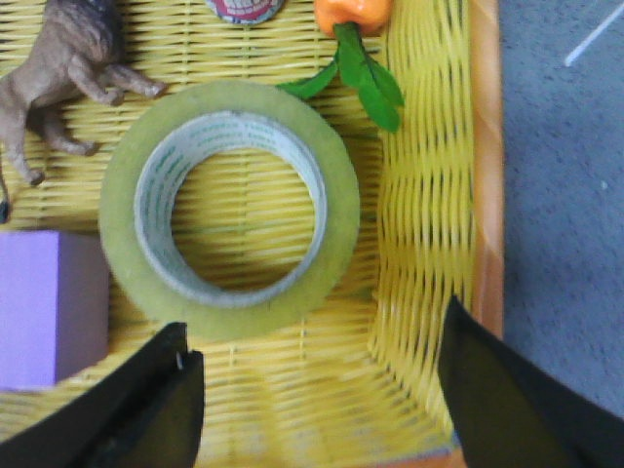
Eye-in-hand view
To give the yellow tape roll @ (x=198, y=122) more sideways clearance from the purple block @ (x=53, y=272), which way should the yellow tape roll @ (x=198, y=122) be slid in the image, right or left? Right
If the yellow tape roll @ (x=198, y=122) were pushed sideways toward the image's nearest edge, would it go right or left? Left
